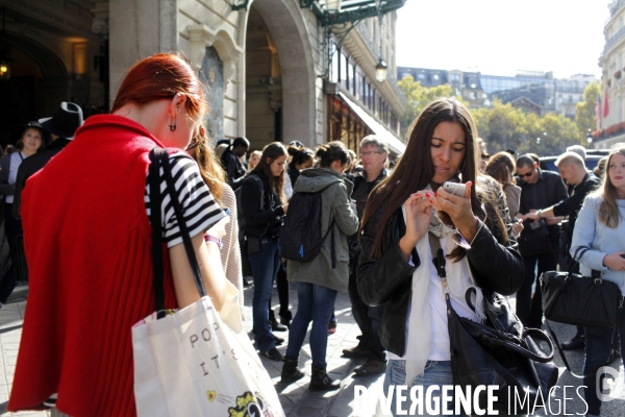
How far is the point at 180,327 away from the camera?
1.42 metres

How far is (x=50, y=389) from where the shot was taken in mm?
1562

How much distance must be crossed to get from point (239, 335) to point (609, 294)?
3065mm

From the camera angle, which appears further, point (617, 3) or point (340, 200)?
point (617, 3)

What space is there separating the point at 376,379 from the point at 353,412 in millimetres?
808

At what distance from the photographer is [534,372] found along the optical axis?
6.63ft

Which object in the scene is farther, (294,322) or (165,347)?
(294,322)

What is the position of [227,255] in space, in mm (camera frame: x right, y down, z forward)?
(-433, 242, 2840)

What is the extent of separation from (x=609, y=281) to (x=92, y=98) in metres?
16.1

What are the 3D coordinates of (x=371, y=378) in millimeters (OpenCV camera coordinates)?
(518, 1499, 4906)

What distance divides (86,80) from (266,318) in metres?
13.8

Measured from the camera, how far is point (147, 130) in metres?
1.64

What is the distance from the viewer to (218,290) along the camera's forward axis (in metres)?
1.57

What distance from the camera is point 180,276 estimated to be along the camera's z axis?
4.86 ft

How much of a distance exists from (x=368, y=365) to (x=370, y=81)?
25799 millimetres

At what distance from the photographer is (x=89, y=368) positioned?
147 centimetres

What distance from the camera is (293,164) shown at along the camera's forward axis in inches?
308

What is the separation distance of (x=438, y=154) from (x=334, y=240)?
2.48 meters

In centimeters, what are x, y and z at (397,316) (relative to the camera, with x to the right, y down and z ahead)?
(34, 44, 225)

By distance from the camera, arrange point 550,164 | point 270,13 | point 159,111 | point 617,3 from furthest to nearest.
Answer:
point 617,3 > point 270,13 > point 550,164 > point 159,111

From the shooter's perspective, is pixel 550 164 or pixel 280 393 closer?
pixel 280 393

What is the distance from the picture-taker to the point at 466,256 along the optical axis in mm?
2227

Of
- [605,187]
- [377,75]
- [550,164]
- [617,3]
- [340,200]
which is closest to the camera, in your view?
[605,187]
